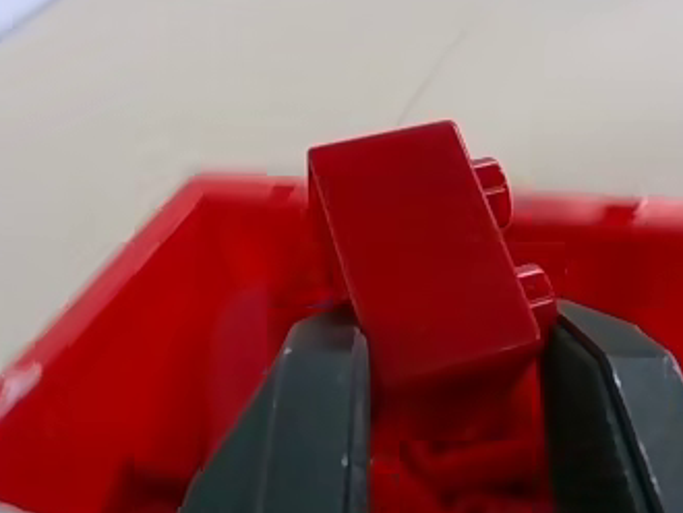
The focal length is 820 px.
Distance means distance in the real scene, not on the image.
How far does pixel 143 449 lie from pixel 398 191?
14.8 cm

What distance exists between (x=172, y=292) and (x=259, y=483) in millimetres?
169

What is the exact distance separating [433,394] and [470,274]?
0.048ft

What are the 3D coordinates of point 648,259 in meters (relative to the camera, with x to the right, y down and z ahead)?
(0.071, 0.001, 0.185)

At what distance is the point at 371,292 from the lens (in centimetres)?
9.4

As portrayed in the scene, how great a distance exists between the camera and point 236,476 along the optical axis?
0.07m

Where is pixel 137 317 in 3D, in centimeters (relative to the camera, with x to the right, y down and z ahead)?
(-5.3, 1.6, 21.9)

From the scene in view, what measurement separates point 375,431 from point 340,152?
0.118 ft

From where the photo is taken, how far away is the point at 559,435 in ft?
0.28

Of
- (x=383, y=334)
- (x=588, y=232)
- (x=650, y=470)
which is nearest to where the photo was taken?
(x=650, y=470)

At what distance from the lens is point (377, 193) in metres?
0.10

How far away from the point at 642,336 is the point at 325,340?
3.3 centimetres

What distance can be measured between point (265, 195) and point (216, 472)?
6.52 inches

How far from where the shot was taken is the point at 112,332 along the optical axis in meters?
0.21

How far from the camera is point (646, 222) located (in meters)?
0.18

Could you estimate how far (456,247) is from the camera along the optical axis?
0.10m

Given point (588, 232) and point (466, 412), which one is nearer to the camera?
point (466, 412)

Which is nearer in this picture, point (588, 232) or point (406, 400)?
point (406, 400)

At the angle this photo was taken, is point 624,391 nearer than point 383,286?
Yes

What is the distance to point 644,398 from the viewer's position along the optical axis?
0.07 metres

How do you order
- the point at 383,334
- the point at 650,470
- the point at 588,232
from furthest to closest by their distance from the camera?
1. the point at 588,232
2. the point at 383,334
3. the point at 650,470

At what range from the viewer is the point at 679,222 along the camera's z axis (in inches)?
7.08

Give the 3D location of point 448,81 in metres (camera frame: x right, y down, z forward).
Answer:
(0.057, -0.093, 0.434)
